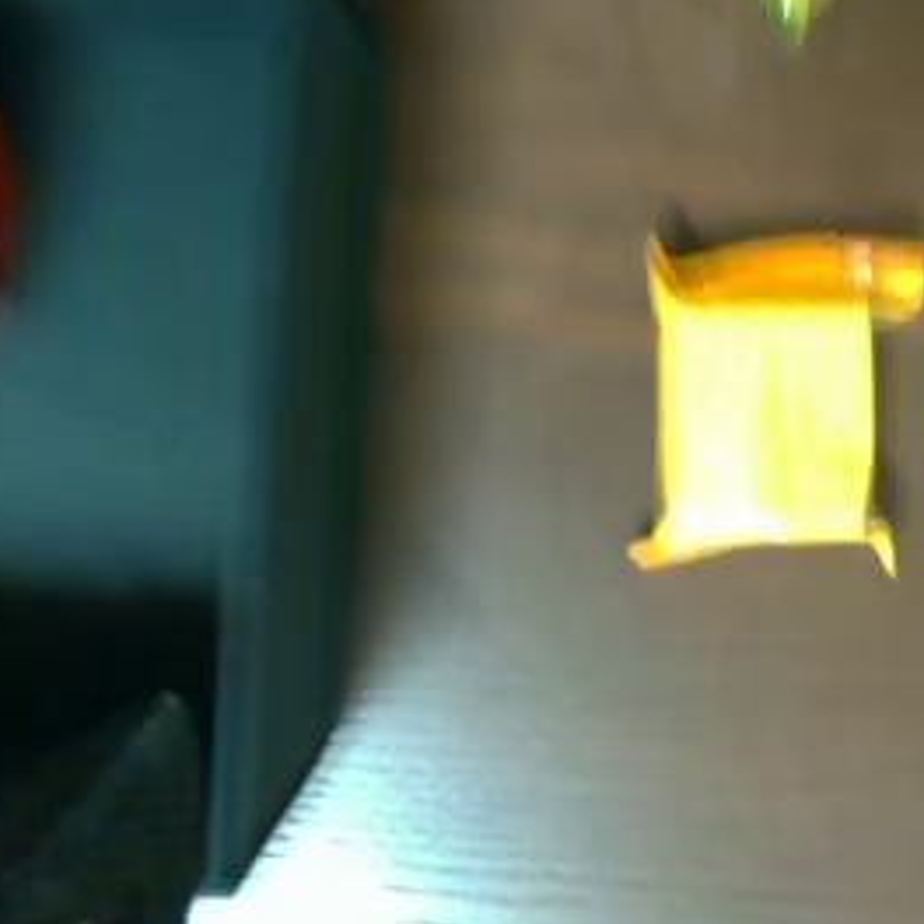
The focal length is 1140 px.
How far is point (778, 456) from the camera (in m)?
0.264
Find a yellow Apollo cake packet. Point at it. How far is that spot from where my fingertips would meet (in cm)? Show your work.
Where the fingertips would meet: at (578, 779), depth ≈ 9.5 cm
Yellow Apollo cake packet: at (775, 309), depth ≈ 26.4 cm
Forward = object depth - fingertip depth = 26.4 - 9.5 = 16.9 cm
Right of the fingertips ≈ 4.5 cm
Down from the fingertips ≈ -4.7 cm
Straight-line distance = √(forward² + right² + down²) = √(16.9² + 4.5² + (-4.7)²) = 18.1 cm
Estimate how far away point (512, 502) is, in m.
0.286
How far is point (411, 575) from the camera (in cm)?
28.6
